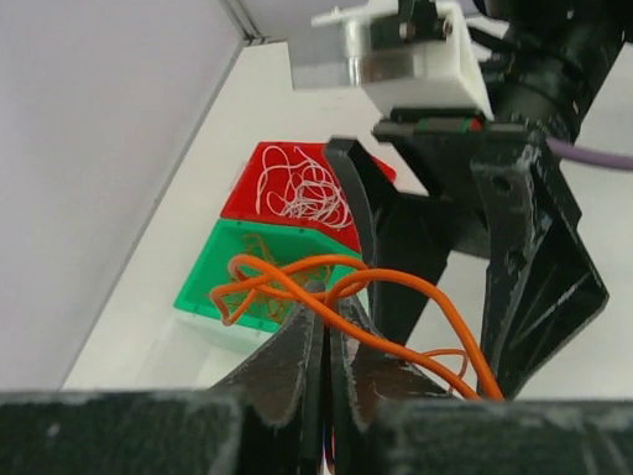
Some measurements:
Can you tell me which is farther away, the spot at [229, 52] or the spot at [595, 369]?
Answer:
spot at [229, 52]
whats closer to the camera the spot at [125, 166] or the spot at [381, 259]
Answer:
spot at [381, 259]
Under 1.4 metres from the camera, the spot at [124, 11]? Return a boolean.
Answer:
True
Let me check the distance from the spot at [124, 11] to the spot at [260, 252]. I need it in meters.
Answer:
0.441
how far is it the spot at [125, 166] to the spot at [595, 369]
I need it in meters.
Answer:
0.679
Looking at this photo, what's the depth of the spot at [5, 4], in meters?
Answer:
0.653
